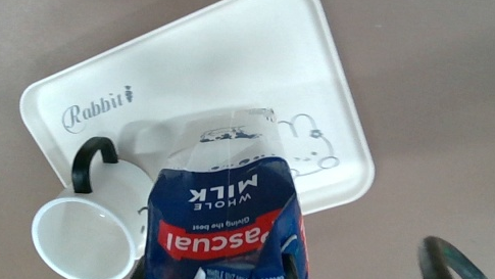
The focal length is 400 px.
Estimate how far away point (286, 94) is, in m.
0.359
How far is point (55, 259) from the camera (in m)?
0.358
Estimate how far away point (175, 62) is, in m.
0.359
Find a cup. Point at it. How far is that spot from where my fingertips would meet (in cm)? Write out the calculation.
Where the fingertips would meet: pixel (216, 273), depth ~ 16.4 cm
Cup: pixel (89, 234), depth ~ 38.0 cm
Forward = object depth - fingertip depth = 38.0 - 16.4 = 21.6 cm
Right of the fingertips ~ -13.7 cm
Down from the fingertips ~ 4.2 cm
Straight-line distance = sqrt(forward**2 + right**2 + down**2) = sqrt(21.6**2 + (-13.7)**2 + 4.2**2) = 25.9 cm
